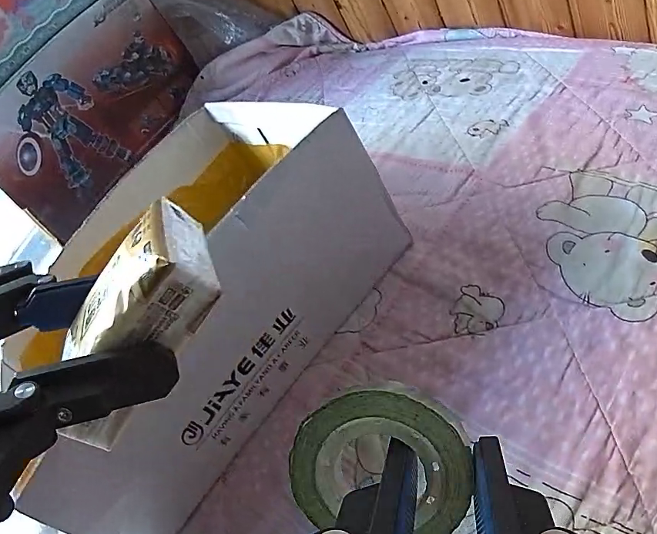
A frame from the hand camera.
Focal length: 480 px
How far would I have to move to get from the surface at (633, 377) to the surface at (267, 434) in a straight line?
22.5 centimeters

How far would I have to move to get from the surface at (375, 332) to the surface at (486, 83) in a straight line?
30.5 centimeters

How far would I have to move to get from the surface at (558, 78) to the surface at (199, 152) in a straight line?
35.4 centimeters

I need to know: is the surface at (633, 377) nearer the camera than the surface at (486, 83) is? Yes or no?
Yes

Which one is deeper in the image, the surface at (267, 434) or the surface at (199, 152)?
The surface at (199, 152)

Which one is more distant from the lens: the surface at (375, 332) or the surface at (558, 78)?
The surface at (558, 78)

